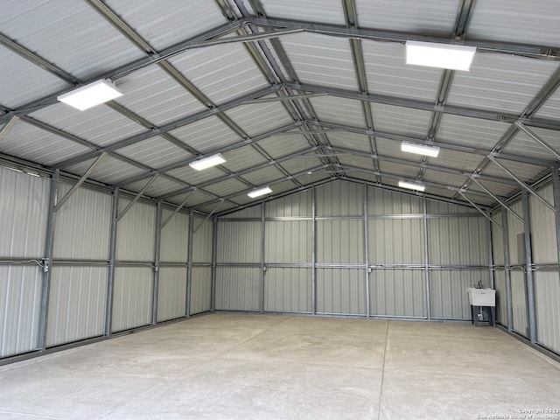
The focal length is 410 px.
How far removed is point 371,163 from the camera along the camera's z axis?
37.2ft

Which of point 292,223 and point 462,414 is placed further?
point 292,223

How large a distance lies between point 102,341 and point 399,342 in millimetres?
6573

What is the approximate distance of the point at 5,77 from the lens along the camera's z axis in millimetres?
5168

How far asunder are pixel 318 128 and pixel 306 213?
561 cm

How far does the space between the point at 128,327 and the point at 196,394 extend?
5.68 m

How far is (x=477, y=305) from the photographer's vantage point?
11695 mm

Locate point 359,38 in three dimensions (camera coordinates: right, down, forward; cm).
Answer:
(94, -204, 489)

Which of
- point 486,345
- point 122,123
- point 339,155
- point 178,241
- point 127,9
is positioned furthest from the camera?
point 178,241

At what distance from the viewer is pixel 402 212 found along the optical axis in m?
13.5

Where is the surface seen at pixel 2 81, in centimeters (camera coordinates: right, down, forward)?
(-355, -164, 525)

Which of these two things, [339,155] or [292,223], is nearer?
[339,155]

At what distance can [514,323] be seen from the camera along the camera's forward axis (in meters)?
10.2

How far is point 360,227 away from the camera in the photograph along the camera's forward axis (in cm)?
1382

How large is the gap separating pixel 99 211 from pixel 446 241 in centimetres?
1012

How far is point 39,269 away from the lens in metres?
7.71

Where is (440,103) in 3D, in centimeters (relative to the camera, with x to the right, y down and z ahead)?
(242, -160, 620)

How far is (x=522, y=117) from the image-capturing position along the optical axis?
586 cm

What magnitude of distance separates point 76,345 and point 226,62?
21.1 feet

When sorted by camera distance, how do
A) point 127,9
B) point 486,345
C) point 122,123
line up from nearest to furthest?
point 127,9, point 122,123, point 486,345

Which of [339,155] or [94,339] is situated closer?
[94,339]

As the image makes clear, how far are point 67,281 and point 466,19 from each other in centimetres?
827

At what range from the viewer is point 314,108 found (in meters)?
8.16
